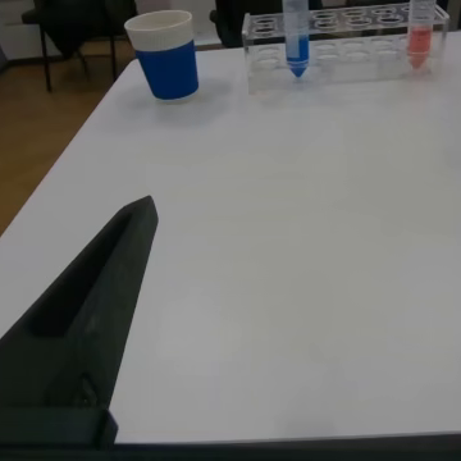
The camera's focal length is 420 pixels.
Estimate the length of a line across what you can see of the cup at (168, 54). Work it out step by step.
Actual size ≈ 6.6 cm
Endpoints: (138, 58), (195, 52)
Apparent size = √((195 − 138)² + (58 − 52)²) = 57 px
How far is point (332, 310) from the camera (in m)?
0.270
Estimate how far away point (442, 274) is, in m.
0.285
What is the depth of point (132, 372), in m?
0.249
